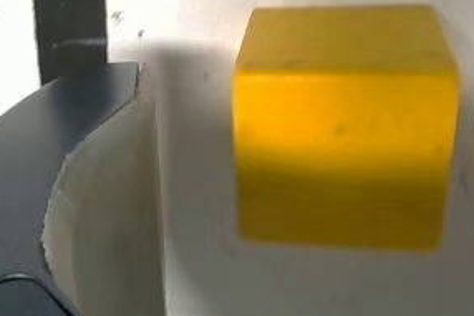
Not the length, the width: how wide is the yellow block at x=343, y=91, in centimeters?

4.0

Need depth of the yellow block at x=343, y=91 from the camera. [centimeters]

11.8

